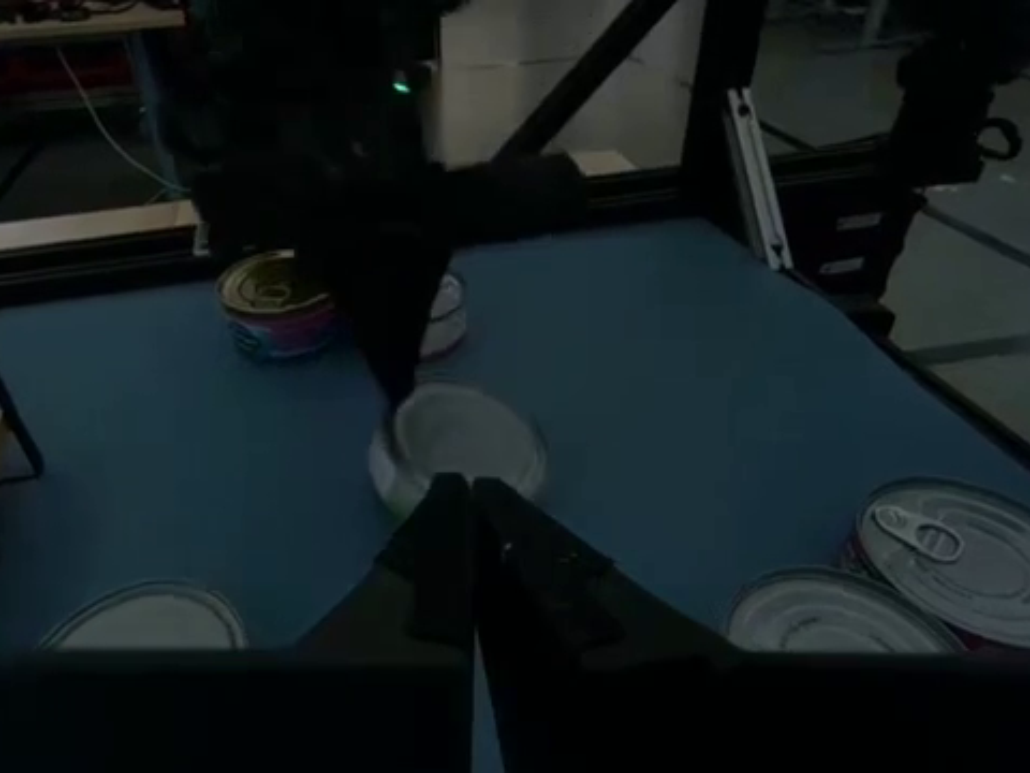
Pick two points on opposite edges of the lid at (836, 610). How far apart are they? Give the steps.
Actual span ≈ 6.7 cm
Edges: (735, 609), (921, 612)
Apparent span = sqrt((921 - 735)^2 + (612 - 609)^2) = 186 px
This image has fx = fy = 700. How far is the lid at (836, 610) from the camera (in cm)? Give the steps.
Depth = focal length * actual span / apparent span = 700 * 6.7 / 186 = 25.2 cm
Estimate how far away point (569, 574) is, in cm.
7.3
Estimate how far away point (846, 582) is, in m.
0.271
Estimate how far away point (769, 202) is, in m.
0.551
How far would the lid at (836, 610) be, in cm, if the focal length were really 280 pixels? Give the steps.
Depth = focal length * actual span / apparent span = 280 * 6.7 / 186 = 10.1 cm
